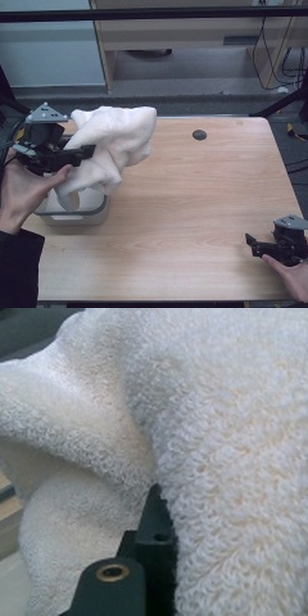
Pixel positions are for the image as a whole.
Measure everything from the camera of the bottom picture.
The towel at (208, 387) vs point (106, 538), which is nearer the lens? towel at (208, 387)
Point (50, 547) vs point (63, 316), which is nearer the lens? point (50, 547)
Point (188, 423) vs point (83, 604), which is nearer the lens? point (83, 604)
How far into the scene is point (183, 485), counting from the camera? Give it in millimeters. 83
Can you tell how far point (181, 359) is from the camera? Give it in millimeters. 95
